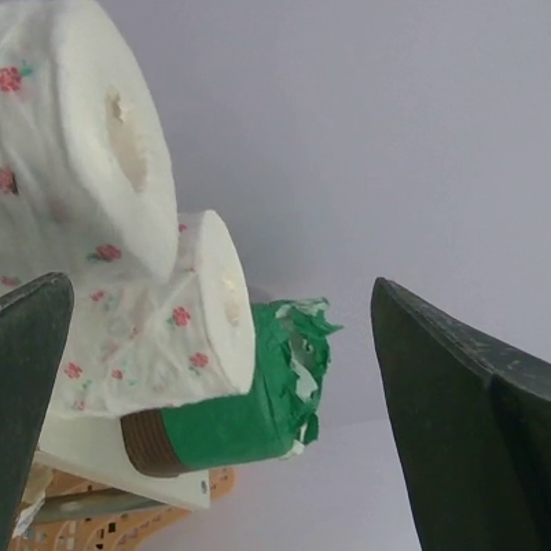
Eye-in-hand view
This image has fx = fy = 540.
Would the white roll at [150, 345] remain out ahead of the end effector after it moves 2 centimeters forward? Yes or no?
Yes
How far is the white roll at [150, 345] laterally from where the fingertips are, in cm? Positive means right.
-4.9
